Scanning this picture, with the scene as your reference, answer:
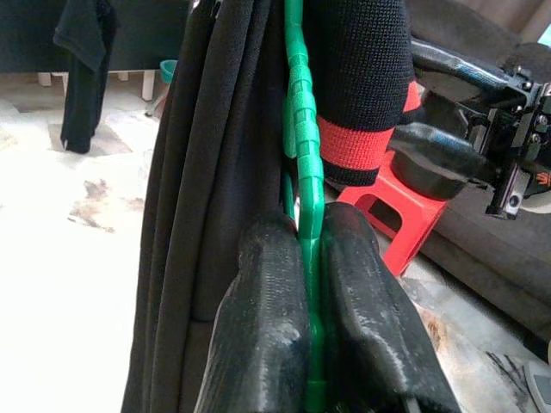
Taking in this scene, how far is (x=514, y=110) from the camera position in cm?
20.2

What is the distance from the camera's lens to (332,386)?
0.208ft

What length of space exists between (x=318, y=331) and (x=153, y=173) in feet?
0.353

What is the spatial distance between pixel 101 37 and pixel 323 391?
117.1cm

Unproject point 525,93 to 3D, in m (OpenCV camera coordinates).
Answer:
(0.138, -0.064, 0.194)

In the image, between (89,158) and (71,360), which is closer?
(71,360)

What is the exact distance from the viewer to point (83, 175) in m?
1.157

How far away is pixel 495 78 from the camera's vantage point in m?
0.190

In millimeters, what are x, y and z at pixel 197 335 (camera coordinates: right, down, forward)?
(-33, 52, 139)

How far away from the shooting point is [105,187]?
1.152 metres

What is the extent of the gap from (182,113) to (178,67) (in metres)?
0.016

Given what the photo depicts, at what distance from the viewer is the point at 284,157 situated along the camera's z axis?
0.127 metres

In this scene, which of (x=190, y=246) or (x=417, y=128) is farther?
(x=417, y=128)

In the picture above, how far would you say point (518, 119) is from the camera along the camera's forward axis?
20.2 cm

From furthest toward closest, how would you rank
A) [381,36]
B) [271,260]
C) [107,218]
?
[107,218] > [381,36] > [271,260]

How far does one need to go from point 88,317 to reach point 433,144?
3.079 ft

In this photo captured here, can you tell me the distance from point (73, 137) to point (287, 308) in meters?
1.340

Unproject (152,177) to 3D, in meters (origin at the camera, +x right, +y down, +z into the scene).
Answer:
(-0.054, -0.012, 0.148)

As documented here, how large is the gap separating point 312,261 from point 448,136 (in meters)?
0.157

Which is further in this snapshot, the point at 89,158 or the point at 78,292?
the point at 89,158

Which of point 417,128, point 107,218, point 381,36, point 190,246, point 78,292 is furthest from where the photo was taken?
point 107,218

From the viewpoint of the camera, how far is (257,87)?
4.54 inches

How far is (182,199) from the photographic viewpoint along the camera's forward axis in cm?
12.1
